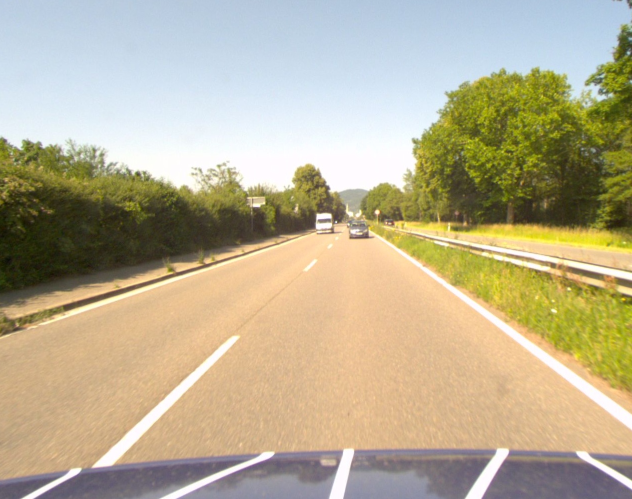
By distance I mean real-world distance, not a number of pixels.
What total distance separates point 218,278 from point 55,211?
4775mm

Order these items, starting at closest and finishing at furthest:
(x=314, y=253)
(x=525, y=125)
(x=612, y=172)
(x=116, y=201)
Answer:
(x=116, y=201) < (x=314, y=253) < (x=525, y=125) < (x=612, y=172)

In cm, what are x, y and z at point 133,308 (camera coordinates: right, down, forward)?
(-377, 121, 997)

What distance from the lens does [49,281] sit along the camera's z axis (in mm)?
13005

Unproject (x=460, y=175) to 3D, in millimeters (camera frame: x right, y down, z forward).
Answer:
(17006, -8705, 51453)

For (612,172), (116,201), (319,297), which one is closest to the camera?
(319,297)

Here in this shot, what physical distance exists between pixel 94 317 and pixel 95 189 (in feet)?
26.1

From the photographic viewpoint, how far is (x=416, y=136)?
70125 millimetres

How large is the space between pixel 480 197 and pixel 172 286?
149ft

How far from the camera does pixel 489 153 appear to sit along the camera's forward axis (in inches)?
1760

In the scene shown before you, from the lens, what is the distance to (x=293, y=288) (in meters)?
11.4

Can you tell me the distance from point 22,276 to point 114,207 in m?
4.77

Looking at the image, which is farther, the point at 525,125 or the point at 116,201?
the point at 525,125

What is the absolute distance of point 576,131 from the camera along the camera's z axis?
41.4 metres

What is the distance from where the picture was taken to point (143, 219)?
1661cm

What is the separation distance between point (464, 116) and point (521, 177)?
9111 millimetres

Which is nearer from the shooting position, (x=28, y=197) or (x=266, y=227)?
(x=28, y=197)

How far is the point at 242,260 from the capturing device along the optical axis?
69.0 feet

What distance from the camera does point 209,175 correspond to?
33722mm

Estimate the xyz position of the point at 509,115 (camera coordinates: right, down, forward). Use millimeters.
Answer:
(19097, -13110, 42549)

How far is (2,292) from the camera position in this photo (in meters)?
10.9

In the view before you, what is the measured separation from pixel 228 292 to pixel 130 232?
24.6 ft
